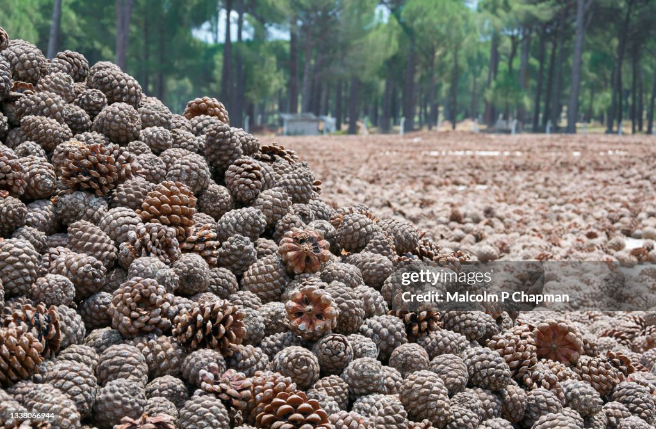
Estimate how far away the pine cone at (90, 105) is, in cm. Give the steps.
Endpoints: (81, 92), (102, 109)
Actual size ≈ 13.4 cm
Size in pixels = √((102 - 81)² + (109 - 92)²) = 27 px
Focal length ≈ 640 px
Distance = focal length × actual size / size in pixels = 640 × 13.4 / 27 = 317.6 cm
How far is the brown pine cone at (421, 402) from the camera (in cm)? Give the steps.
Endpoints: (433, 372), (433, 424)
Actual size ≈ 18.2 cm
Size in pixels = 424 - 372 = 52 px
Distance = focal length × actual size / size in pixels = 640 × 18.2 / 52 = 224.0 cm
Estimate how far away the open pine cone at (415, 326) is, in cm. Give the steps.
Endpoints: (389, 314), (440, 312)
Actual size ≈ 20.9 cm
Size in pixels = √((440 - 389)² + (314 - 312)²) = 51 px
Distance = focal length × actual size / size in pixels = 640 × 20.9 / 51 = 262.3 cm
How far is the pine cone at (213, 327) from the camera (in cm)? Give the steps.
Endpoints: (172, 328), (246, 328)
Actual size ≈ 25.2 cm
Size in pixels = 246 - 172 = 74 px
Distance = focal length × actual size / size in pixels = 640 × 25.2 / 74 = 217.9 cm
